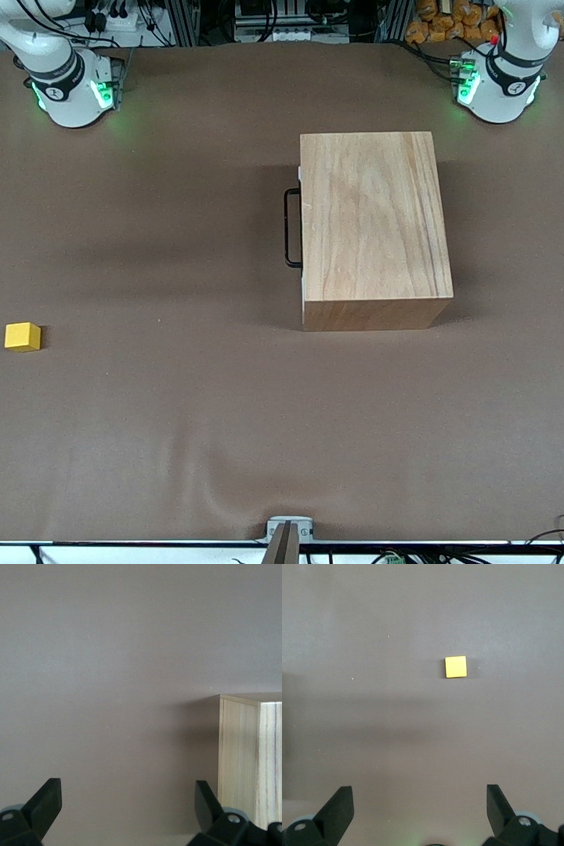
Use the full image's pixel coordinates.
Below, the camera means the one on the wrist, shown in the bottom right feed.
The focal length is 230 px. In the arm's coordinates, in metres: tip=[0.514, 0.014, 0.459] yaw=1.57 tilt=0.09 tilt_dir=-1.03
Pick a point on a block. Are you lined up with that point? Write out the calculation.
Block: at (456, 666)
Going straight down, the gripper lands at: (442, 700)
Error right in the picture ~ 0.036 m
Error up in the picture ~ 0.089 m
Picture right, in the arm's axes = (cos(yaw), sin(yaw)) = (cos(1.57), sin(1.57)) = (0.001, 1.000)
Picture up, in the arm's axes = (-sin(yaw), cos(yaw)) = (-1.000, 0.001)
Move = error right * picture right + error up * picture up = 0.036 * (0.001, 1.000) + 0.089 * (-1.000, 0.001) = (-0.089, 0.036) m
Goal = tip + move = (0.514, 0.014) + (-0.089, 0.036) = (0.425, 0.050) m
Length of the move = sqrt((-0.089)**2 + 0.036**2) = 0.096 m
Lined up (within 0.02 m)? 0.096 >= 0.02, so no
